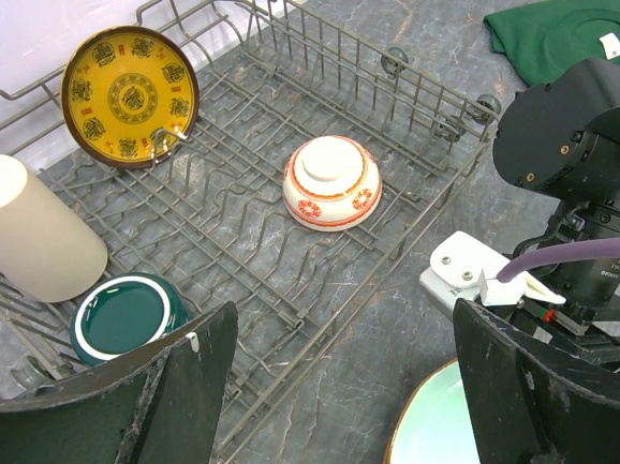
1. After a left-right mirror of this image, would the tall beige cup sit in the right or left half?
Right.
2. With columns numbered from the left edge, is the column shift that would bring the tall beige cup to the centre negative or positive?
Positive.
3. If a left-to-right scan line sweeps across the photo, does it pass the gripper after or before the dark green mug?
After.
